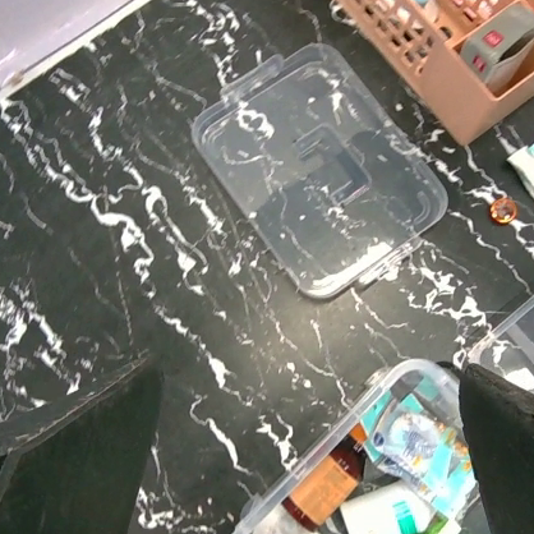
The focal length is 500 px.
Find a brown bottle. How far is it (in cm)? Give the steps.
Position in the image: (332, 480)
Opposite edges: (295, 518), (363, 451)
Size in the image = sqrt((363 - 295)^2 + (518 - 451)^2) = 95 px
Physical size ≈ 8.0 cm
Depth = focal length * physical size / size in the image = 500 * 8.0 / 95 = 42.1 cm
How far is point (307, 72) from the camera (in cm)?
51.9
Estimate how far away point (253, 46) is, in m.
0.522
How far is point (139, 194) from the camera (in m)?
0.496
